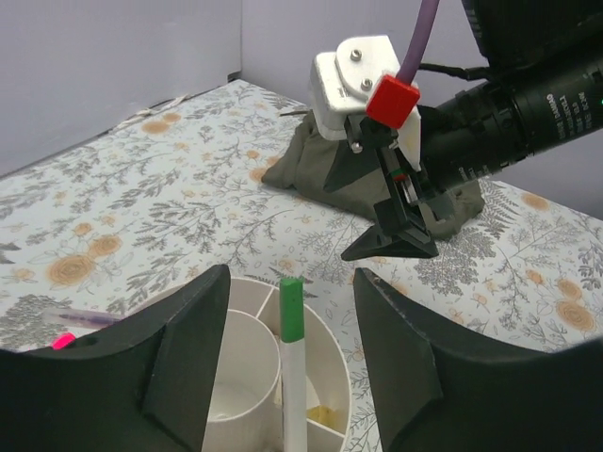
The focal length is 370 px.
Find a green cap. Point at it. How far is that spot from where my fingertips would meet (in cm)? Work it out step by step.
Where the fingertips would meet: at (290, 274), depth ~ 14.9 cm
Green cap: at (292, 286), depth ~ 17.7 cm
Forward = object depth - fingertip depth = 17.7 - 14.9 = 2.8 cm
Right of the fingertips ~ 0.1 cm
Down from the fingertips ~ 0.9 cm
Distance = sqrt(forward**2 + right**2 + down**2) = sqrt(2.8**2 + 0.1**2 + 0.9**2) = 2.9 cm
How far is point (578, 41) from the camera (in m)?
0.19
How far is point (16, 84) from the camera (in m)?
0.45
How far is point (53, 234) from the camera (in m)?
0.39
